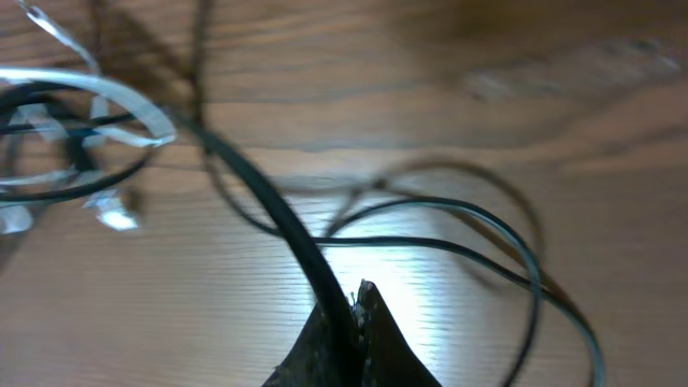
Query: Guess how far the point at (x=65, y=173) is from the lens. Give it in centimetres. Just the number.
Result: 23.1
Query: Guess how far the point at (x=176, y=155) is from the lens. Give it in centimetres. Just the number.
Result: 20.9
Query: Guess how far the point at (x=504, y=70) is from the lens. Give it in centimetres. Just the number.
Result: 16.0
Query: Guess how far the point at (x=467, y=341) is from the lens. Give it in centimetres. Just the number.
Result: 20.6
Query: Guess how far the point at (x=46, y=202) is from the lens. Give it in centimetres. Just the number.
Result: 24.1
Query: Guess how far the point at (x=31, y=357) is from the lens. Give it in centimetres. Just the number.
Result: 30.0
